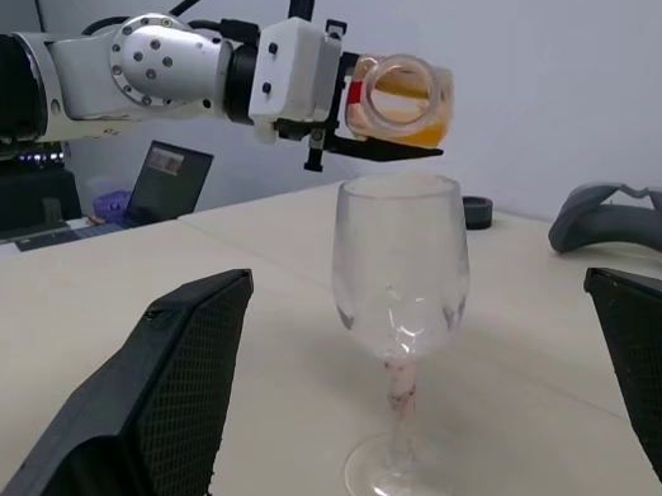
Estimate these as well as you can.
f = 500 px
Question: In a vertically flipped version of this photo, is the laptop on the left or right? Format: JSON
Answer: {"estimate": "left"}

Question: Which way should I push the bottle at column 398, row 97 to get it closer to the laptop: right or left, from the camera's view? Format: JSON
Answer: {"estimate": "left"}

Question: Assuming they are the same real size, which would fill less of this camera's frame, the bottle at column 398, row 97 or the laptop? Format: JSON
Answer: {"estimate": "the laptop"}

